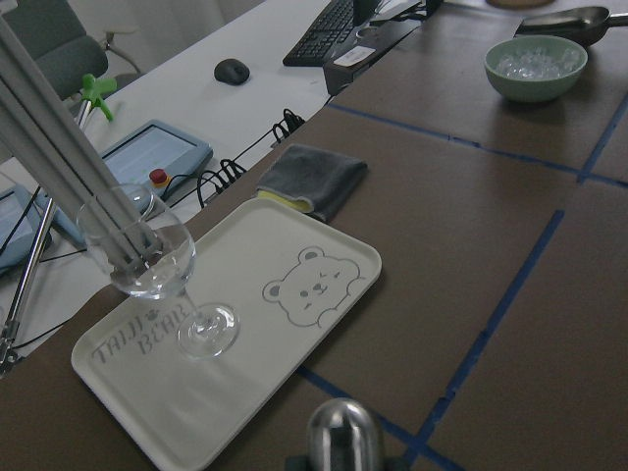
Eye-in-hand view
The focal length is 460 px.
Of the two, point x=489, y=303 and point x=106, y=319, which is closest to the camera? point x=489, y=303
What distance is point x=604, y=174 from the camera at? 53.9 cm
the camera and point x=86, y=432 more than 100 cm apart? nope
